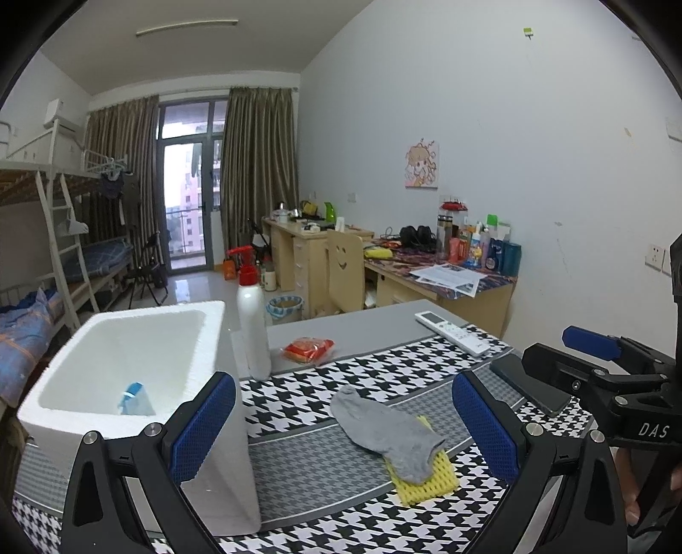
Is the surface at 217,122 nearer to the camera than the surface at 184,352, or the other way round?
surface at 184,352
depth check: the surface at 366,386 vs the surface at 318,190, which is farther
surface at 318,190
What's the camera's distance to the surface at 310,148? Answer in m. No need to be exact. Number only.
3.0
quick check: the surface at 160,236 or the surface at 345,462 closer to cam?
surface at 345,462
